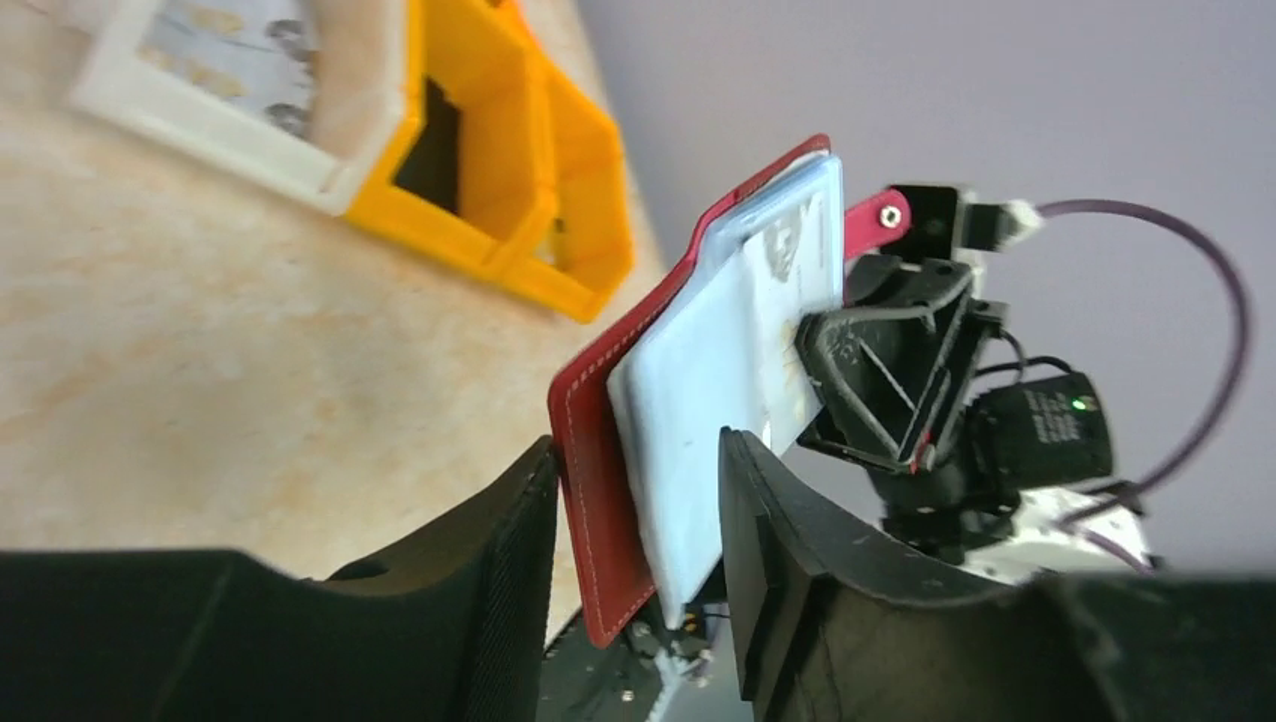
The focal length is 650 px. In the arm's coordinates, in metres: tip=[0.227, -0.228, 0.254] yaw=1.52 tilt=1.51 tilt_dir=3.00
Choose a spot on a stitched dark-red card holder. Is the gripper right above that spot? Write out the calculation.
Stitched dark-red card holder: at (613, 570)
Going straight down, the gripper lands at: (599, 459)
Offset right in the image ≈ 0.027 m
Offset up in the image ≈ -0.019 m
Image right, in the arm's axes = (cos(yaw), sin(yaw)) = (cos(1.52), sin(1.52)) = (0.051, 0.999)
Image up, in the arm's axes = (-sin(yaw), cos(yaw)) = (-0.999, 0.051)
Move = offset right × image right + offset up × image up = 0.027 × (0.051, 0.999) + (-0.019) × (-0.999, 0.051) = (0.020, 0.026) m
Target = tip + move = (0.227, -0.228) + (0.020, 0.026) = (0.247, -0.202) m
Distance to move = √(0.020² + 0.026²) = 0.033 m
Lined up (within 0.02 m)? 0.033 ≥ 0.02, so no
